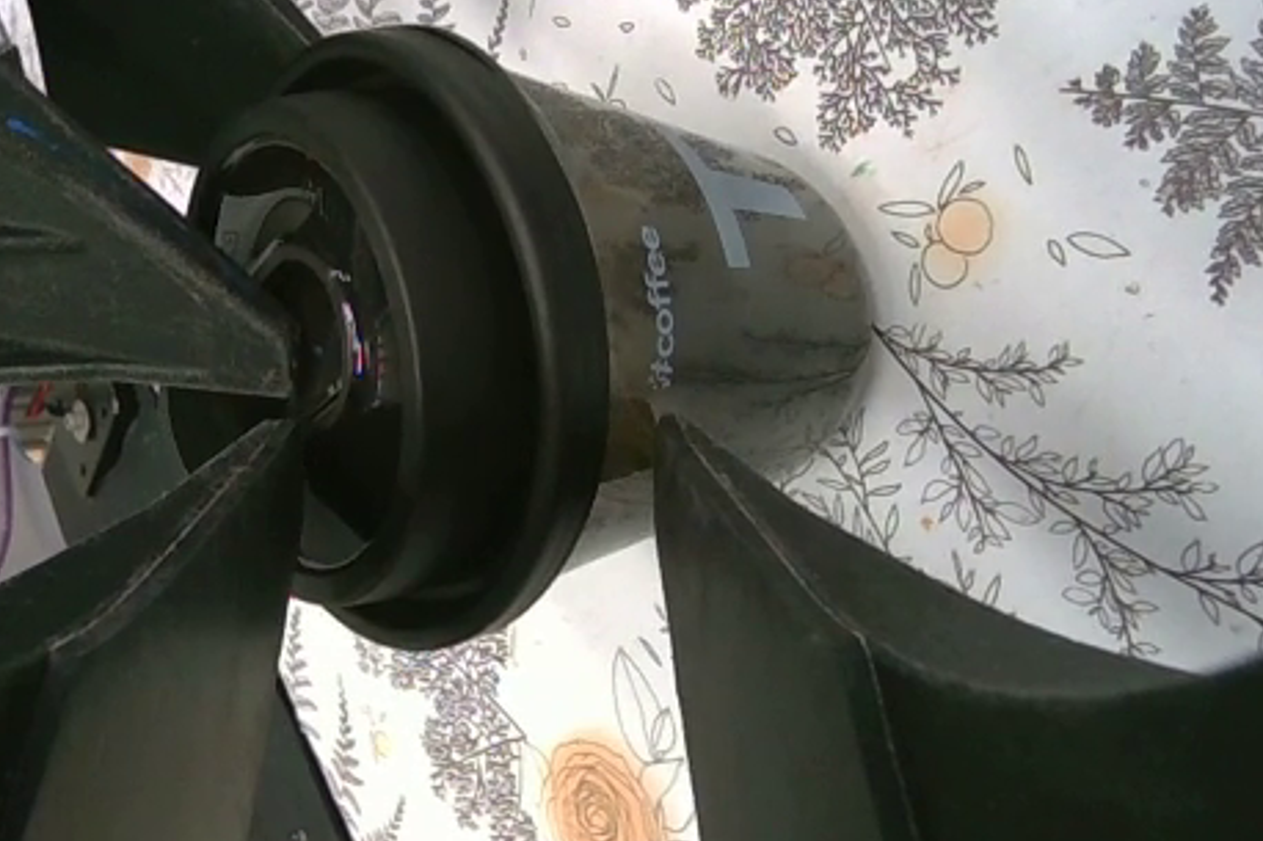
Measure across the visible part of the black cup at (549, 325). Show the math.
Real size ≈ 7.1 cm
Opposite edges: (470, 45), (612, 549)
Apparent size = sqrt((612 - 470)^2 + (549 - 45)^2) = 524 px
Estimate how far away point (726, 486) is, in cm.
11.4
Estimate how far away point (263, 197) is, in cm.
15.9
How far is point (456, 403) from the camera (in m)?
0.126
